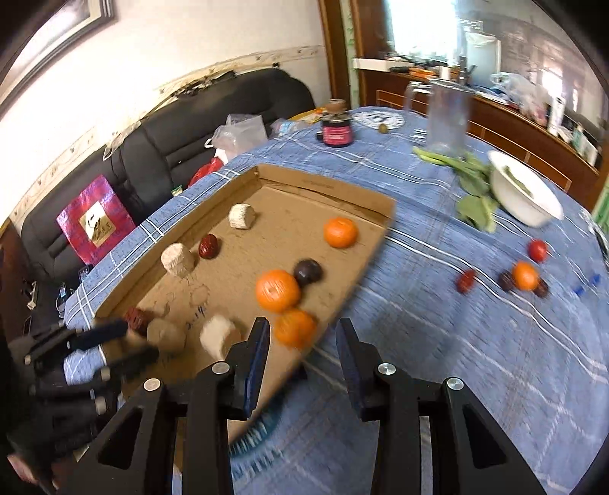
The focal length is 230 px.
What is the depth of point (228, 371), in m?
0.075
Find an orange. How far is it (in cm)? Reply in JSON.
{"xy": [278, 291], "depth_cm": 18.5}
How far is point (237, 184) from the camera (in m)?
0.303
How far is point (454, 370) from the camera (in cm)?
14.7
